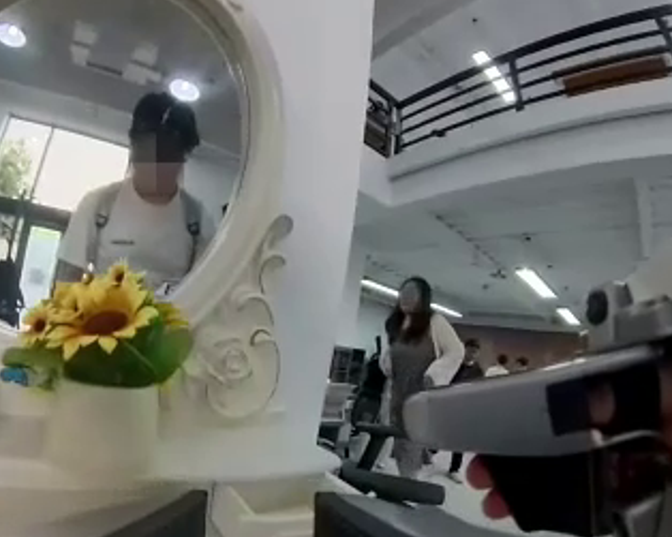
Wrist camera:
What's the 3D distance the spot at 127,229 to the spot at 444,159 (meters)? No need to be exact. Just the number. 2.8
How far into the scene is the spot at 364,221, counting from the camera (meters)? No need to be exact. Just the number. 3.7
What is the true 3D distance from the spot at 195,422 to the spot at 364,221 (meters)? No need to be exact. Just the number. 3.4
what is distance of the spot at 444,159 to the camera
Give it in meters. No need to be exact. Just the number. 2.8
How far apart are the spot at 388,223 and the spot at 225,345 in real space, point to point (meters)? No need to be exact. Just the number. 3.5
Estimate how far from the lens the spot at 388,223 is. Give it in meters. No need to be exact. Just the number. 3.7
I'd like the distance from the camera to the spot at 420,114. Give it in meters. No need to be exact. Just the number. 3.5
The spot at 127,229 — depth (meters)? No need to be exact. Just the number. 0.4
